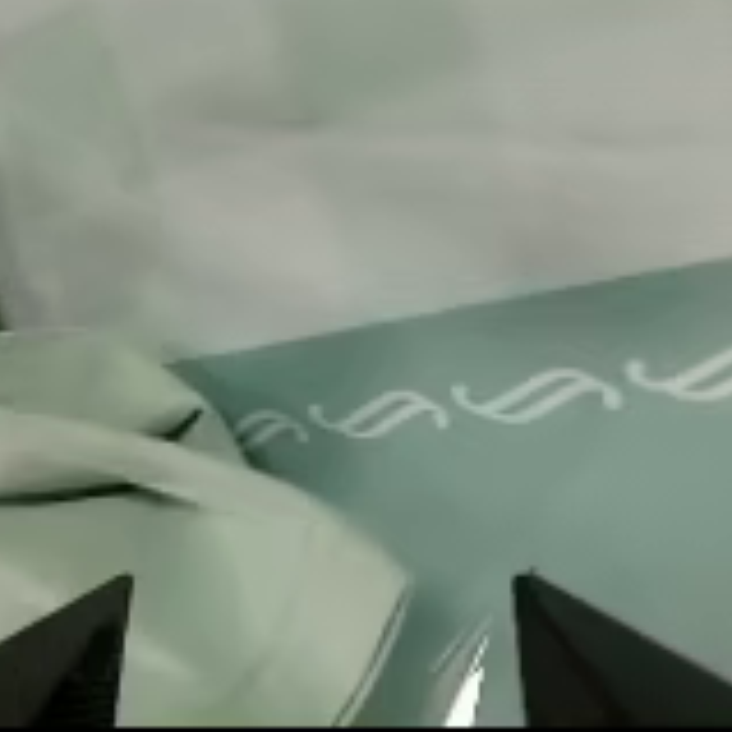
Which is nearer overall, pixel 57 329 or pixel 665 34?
pixel 665 34

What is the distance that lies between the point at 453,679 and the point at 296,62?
0.14 m

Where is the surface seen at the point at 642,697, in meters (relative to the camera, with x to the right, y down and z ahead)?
(0.037, 0.045, 0.143)

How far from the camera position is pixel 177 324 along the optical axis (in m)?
0.24

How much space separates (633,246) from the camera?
18.3cm

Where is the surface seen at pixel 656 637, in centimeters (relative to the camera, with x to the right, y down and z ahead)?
(5.7, 5.4, 21.0)

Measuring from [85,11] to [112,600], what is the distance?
0.12 metres

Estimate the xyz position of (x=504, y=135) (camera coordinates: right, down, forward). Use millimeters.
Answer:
(24, -40, 187)

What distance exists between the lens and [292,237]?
21.3 centimetres

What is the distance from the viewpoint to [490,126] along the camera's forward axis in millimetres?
187

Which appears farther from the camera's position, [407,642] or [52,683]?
[407,642]

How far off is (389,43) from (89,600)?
110mm

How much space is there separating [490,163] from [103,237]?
0.09 metres

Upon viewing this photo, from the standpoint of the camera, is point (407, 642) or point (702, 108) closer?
point (702, 108)

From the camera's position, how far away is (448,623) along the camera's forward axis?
9.22 inches

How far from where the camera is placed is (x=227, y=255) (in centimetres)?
22.1

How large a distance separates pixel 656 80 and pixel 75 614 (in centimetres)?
12.7

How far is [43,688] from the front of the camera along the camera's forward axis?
14.3cm

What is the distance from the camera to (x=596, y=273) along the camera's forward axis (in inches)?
7.46

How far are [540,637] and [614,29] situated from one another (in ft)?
0.33

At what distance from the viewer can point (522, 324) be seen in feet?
0.66
